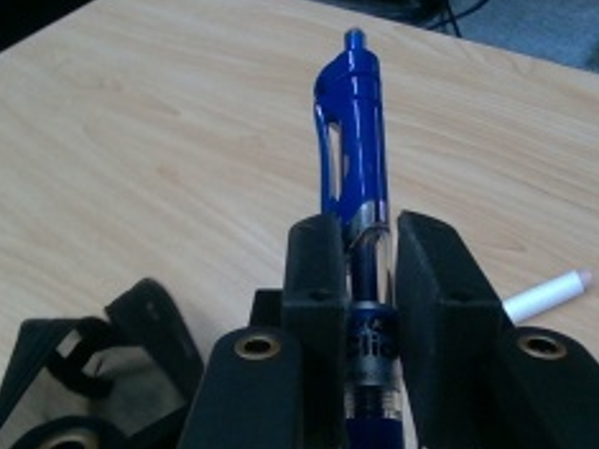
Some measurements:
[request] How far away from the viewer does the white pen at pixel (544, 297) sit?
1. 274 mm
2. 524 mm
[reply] 1. 274 mm
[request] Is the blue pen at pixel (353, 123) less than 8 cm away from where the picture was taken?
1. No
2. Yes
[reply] 1. No
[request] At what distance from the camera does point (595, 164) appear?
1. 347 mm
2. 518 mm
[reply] 1. 347 mm
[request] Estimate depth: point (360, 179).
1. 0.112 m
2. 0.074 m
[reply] 1. 0.112 m
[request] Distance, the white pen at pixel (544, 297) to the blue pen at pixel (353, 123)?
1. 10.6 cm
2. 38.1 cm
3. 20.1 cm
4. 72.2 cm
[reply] 3. 20.1 cm
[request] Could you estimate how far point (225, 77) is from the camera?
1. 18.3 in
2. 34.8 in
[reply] 1. 18.3 in
